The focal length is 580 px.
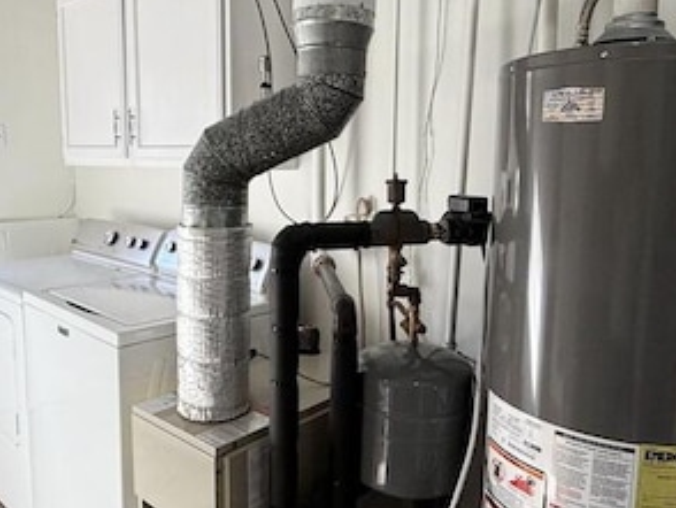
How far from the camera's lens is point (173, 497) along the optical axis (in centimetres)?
147

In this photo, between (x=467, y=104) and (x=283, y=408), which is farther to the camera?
(x=467, y=104)

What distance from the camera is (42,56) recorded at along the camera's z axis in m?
3.10

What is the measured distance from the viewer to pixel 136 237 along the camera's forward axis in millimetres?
2563

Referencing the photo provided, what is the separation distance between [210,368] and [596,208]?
0.97 metres

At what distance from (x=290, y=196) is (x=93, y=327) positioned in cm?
83

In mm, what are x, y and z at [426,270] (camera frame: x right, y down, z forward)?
(276, 46, 1844)

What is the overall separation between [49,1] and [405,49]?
7.63ft

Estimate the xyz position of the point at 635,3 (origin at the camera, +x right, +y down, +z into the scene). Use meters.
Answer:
(0.53, -0.45, 1.03)

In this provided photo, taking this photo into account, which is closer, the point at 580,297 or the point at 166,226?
the point at 580,297

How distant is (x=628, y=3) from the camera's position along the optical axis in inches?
40.6

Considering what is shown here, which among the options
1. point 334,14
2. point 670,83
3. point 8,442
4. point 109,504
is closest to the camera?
point 670,83

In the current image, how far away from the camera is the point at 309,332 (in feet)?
5.94

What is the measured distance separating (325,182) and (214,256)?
0.69 m

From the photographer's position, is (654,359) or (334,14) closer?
(654,359)

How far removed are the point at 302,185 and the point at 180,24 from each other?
2.28ft

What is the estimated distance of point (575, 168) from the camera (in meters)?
0.93

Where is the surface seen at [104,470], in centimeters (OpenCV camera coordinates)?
(-68, 63, 171)

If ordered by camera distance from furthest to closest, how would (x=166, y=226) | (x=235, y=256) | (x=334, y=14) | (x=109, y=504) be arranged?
(x=166, y=226)
(x=109, y=504)
(x=235, y=256)
(x=334, y=14)

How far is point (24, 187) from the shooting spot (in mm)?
3134

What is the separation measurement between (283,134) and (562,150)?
61cm

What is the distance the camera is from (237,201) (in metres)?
1.43

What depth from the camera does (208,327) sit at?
144cm
